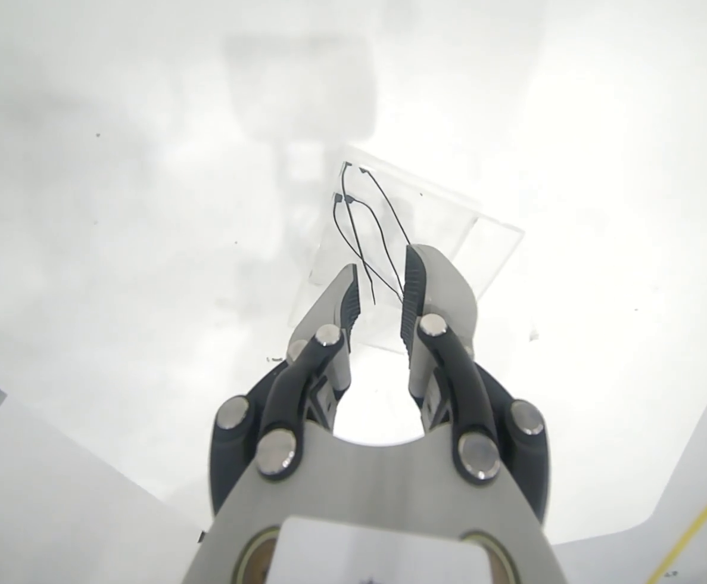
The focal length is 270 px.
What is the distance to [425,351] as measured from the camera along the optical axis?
74mm

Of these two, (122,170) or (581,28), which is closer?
(581,28)

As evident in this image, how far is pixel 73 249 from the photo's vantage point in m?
0.172

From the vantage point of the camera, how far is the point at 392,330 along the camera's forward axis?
0.204 meters

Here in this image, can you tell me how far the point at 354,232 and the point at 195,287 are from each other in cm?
11.1

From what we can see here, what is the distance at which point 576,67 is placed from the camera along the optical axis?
11.1 cm

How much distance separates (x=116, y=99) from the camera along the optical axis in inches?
5.04

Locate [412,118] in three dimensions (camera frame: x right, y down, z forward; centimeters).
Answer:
(3.1, -9.1, 12.6)

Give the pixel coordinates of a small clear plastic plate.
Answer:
[452, 232]

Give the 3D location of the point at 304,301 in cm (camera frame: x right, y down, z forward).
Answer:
(-3.3, 0.5, 19.1)

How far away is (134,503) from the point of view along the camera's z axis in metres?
1.698

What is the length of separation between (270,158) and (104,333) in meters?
0.174

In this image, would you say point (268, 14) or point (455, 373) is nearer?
point (455, 373)

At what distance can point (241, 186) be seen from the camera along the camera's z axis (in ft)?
0.487

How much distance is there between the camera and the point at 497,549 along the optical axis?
5.6cm

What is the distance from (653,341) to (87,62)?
0.409 meters

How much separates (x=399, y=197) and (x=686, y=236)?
20.1 centimetres

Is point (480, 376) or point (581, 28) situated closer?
point (480, 376)
